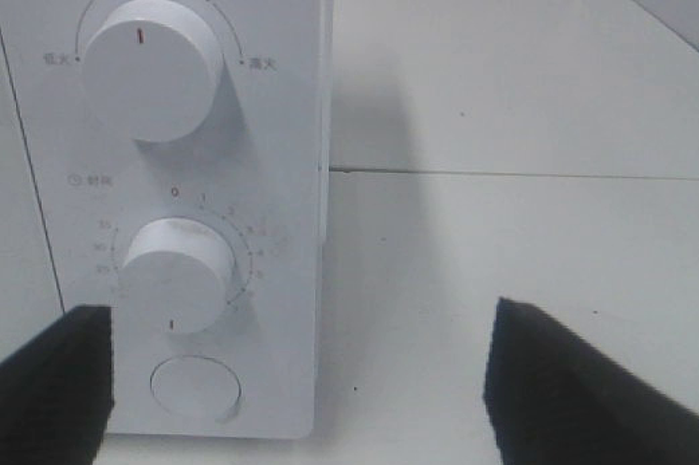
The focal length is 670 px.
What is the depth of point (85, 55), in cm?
18.1
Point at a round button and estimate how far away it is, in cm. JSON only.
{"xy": [195, 389], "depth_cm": 26.5}
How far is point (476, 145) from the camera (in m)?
0.539
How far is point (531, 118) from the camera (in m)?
0.582
